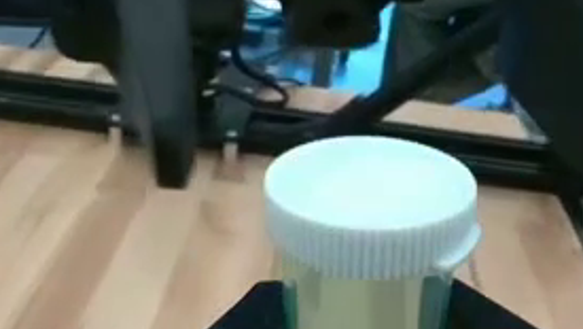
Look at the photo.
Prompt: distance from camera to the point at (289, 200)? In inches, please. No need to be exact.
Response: 3 in

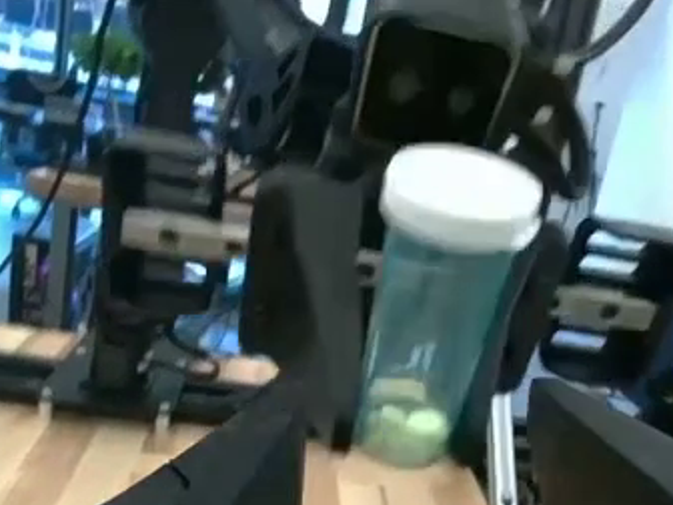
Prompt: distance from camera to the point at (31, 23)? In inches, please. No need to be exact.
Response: 143 in

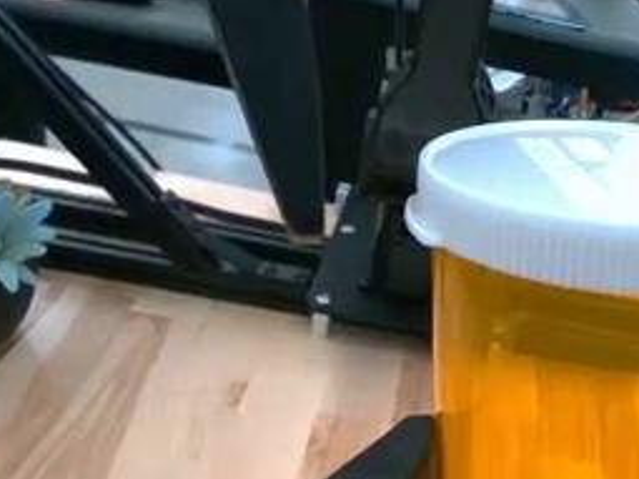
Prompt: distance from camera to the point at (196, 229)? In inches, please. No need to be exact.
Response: 22 in

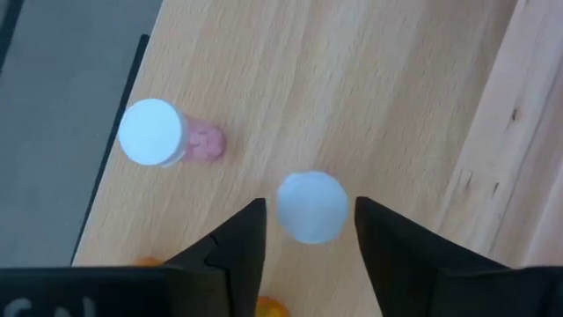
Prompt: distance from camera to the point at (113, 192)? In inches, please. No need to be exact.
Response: 7 in

